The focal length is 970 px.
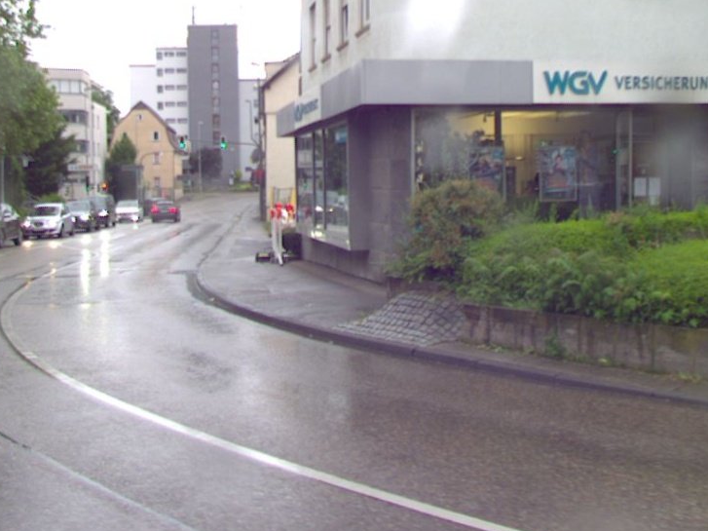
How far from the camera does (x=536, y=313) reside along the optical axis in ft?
32.9

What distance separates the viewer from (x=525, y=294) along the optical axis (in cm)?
1078

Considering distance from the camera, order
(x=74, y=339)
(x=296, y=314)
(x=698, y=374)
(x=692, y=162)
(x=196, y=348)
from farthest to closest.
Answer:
(x=692, y=162) > (x=296, y=314) > (x=74, y=339) > (x=196, y=348) > (x=698, y=374)

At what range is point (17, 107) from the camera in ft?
132

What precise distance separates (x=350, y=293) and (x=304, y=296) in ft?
2.41

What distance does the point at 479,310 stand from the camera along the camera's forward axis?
10.6m

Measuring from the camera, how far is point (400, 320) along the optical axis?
38.3ft

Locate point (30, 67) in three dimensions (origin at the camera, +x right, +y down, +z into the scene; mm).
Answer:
(-14579, -8629, 42787)

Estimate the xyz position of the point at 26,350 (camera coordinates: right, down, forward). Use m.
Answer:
(-3.67, 0.92, 10.83)

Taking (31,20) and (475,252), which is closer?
(475,252)

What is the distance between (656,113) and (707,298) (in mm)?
10420

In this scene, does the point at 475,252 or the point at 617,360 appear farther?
the point at 475,252

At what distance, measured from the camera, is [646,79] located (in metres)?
15.5

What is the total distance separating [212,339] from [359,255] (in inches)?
260

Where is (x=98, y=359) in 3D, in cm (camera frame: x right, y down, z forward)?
(-269, 95, 1021)

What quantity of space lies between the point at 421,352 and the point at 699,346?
296 cm

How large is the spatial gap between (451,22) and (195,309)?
6098 mm

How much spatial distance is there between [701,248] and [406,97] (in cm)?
642

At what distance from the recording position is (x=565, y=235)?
11.0 metres

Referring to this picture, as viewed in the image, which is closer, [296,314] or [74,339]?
[74,339]

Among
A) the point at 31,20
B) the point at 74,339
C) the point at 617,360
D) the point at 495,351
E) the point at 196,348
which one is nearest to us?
the point at 617,360

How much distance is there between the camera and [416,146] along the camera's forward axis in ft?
51.7

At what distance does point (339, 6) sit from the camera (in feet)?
64.6
